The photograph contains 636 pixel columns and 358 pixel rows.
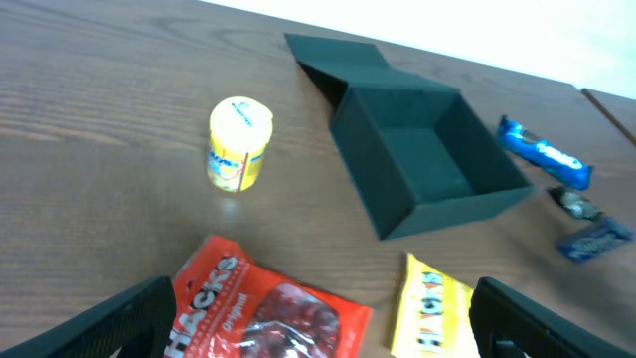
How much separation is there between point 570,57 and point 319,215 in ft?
2.998

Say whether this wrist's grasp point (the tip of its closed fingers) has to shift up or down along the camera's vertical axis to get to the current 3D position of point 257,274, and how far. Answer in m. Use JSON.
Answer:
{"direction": "down", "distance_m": 0.047}

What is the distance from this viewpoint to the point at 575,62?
878 millimetres

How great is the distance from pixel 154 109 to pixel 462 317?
40.6 cm

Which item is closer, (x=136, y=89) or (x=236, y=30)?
(x=136, y=89)

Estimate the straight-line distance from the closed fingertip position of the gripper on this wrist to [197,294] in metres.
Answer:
0.201

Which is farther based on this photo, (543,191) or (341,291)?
(543,191)

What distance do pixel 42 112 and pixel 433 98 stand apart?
0.479m

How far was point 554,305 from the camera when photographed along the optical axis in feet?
1.326

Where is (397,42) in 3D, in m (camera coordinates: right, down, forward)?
(0.173, -0.305, 0.717)

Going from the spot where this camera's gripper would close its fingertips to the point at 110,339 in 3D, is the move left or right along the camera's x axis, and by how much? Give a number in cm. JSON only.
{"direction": "left", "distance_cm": 4.6}

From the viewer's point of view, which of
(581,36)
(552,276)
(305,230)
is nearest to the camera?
(305,230)

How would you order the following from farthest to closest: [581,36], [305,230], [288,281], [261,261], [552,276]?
[581,36] → [552,276] → [305,230] → [261,261] → [288,281]

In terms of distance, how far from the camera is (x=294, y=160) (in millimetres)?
407

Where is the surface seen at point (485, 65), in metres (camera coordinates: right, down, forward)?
(0.412, -0.284, 0.800)

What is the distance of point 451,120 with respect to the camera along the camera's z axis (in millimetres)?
500

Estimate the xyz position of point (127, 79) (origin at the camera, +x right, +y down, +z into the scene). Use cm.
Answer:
(-23.9, -12.4, 39.8)

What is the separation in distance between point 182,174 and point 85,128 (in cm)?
11.2

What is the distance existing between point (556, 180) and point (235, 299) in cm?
60.4

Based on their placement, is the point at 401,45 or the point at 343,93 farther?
the point at 401,45

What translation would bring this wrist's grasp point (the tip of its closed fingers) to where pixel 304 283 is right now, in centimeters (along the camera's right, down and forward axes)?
(-1.5, 6.9, 22.1)

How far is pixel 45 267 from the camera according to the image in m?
0.254

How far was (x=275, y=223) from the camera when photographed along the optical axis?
34.5 cm

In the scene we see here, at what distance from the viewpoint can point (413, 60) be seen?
27.00 inches

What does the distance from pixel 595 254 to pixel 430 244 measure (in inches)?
9.90

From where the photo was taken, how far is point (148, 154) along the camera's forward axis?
0.345 metres

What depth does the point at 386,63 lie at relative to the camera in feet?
2.060
